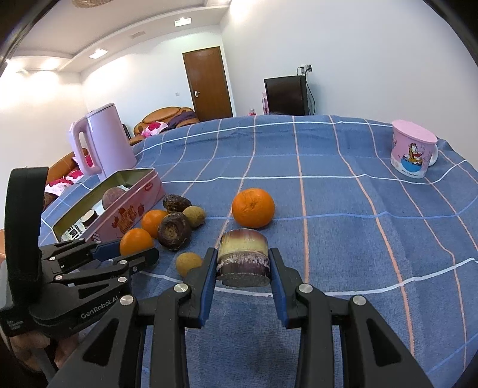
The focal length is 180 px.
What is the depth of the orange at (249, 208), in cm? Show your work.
Real size ~ 4.4 cm
Opposite edges: (231, 208), (274, 208)
Apparent size = 274 - 231 = 43 px
Distance = focal length * real size / apparent size = 180 * 4.4 / 43 = 18.4 cm
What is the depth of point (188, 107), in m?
3.689
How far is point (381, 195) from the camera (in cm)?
19.7
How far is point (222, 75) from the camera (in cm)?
351.2
